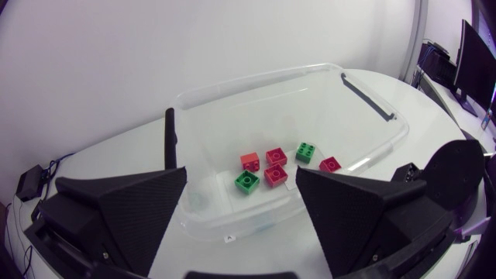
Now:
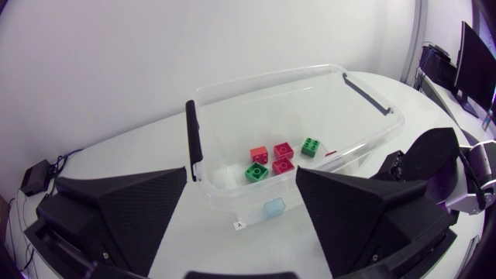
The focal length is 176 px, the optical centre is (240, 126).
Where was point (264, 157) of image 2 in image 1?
[255, 165]
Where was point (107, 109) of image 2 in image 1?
[95, 112]
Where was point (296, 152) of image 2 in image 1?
[290, 158]
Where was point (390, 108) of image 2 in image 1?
[393, 114]
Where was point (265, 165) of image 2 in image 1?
[256, 173]
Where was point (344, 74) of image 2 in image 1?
[343, 75]
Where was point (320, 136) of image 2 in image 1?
[316, 141]
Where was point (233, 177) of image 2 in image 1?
[223, 185]
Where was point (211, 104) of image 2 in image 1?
[196, 107]
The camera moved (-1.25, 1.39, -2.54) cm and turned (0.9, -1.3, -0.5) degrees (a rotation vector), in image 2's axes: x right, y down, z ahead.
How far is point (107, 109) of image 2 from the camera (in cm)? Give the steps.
In image 1: (95, 112)
Lens distortion: too large to triangulate
Depth by eye ≈ 42.4 cm
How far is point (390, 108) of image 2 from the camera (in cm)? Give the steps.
In image 1: (393, 114)
Lens distortion: too large to triangulate
Depth by eye ≈ 19.3 cm
